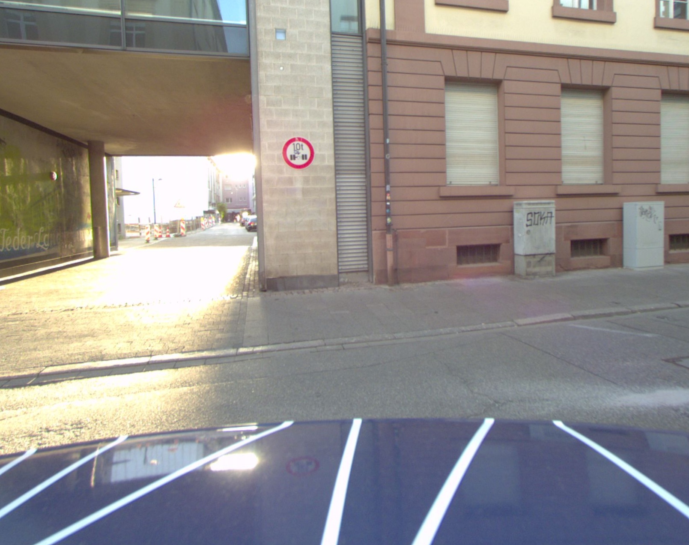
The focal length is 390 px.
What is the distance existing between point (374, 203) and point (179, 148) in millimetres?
11228

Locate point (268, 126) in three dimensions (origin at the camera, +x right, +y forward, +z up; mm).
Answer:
(-1325, 6616, 2563)

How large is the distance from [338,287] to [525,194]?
4286 millimetres

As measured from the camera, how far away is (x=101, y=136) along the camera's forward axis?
12641 millimetres

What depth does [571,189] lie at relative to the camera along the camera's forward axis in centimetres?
825

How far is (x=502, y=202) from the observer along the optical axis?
7683mm

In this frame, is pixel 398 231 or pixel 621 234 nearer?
pixel 398 231

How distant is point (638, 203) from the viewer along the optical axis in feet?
27.5

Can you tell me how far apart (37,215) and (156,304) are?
294 inches

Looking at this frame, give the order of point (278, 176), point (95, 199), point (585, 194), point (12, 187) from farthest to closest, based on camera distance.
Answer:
point (95, 199) → point (12, 187) → point (585, 194) → point (278, 176)

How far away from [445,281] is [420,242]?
948 mm

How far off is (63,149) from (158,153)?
3845 millimetres

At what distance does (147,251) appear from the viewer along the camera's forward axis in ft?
60.4

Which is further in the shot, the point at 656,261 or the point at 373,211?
the point at 656,261

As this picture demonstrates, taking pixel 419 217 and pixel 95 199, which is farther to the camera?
pixel 95 199

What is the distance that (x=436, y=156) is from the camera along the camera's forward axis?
7.25 m

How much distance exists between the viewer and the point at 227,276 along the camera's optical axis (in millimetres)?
10167

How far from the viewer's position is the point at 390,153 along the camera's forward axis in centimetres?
702

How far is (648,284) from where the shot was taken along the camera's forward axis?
25.3 ft

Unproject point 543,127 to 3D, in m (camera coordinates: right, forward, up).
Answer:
(4.13, 7.62, 2.99)

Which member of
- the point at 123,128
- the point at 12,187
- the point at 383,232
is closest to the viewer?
the point at 383,232

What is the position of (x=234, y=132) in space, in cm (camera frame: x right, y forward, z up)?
(-356, 1239, 458)

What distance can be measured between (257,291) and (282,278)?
1.58 feet
